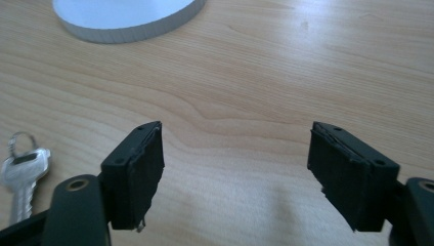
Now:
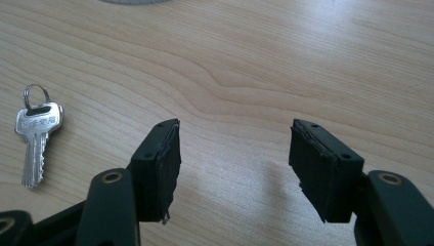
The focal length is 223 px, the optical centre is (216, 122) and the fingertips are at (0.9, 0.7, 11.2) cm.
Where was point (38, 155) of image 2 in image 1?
[24, 206]
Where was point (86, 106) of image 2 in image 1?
[73, 148]
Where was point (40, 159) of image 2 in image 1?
[26, 210]
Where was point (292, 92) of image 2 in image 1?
[274, 120]
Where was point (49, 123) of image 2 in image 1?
[36, 170]
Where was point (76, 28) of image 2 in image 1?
[62, 70]
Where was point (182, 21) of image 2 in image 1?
[165, 56]
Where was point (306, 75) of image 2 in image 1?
[287, 102]
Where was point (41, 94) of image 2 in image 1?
[28, 141]
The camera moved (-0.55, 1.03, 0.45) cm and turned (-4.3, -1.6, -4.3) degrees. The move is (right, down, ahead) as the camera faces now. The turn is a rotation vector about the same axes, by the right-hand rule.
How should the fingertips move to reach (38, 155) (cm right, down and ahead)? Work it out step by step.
Same point in image 1: (24, 206)
Lens distortion: small
Without the rotation = (24, 206) rotated by (4.3, 1.6, 4.3) degrees = (34, 172)
Parallax in y = 172 − 155 = 17 px
Pixels from centre = 172 − 122 = 50 px
Depth = (focal length × move down − pixels from centre × move ahead) / parallax = (223 × 1.03 − 50 × 0.45) / 17 = (229.69 − 22.5) / 17 = 207.19 / 17 = 12.2 cm
Right of the camera ≈ -9.9 cm
Down from the camera ≈ 1.8 cm
Offset = (right, down, depth) − fingertips = (-9.9, 1.8, 12.2) − (0.9, 0.7, 11.2) = (-10.8, 1.1, 1.0) cm
Between the fingers? no
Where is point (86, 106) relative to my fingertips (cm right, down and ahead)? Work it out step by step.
Same point in image 1: (73, 148)
Lens distortion: small
Without the rotation = (73, 148) rotated by (4.3, 1.6, 4.3) degrees = (81, 121)
Parallax in y = 121 − 106 = 15 px
Pixels from centre = 121 − 122 = -1 px
Depth = (focal length × move down − pixels from centre × move ahead) / parallax = (223 × 1.03 − (-1) × 0.45) / 15 = (229.69 − (-0.45)) / 15 = 230.14 / 15 = 15.3 cm
Right of the camera = (x − centre x) × depth / focal length = (86 − 216) × 15.3 / 223 = -8.9 cm
Down from the camera = (y − centre y) × depth / focal length = (106 − 122) × 15.3 / 223 = -1.1 cm
Offset = (right, down, depth) − fingertips = (-8.9, -1.1, 15.3) − (0.9, 0.7, 11.2) = (-9.8, -1.8, 4.1) cm
Between the fingers? no
